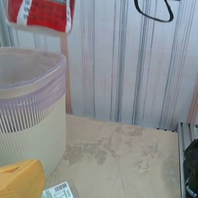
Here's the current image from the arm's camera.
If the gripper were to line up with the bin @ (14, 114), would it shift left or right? Left
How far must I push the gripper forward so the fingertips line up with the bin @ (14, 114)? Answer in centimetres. About 25.7 centimeters
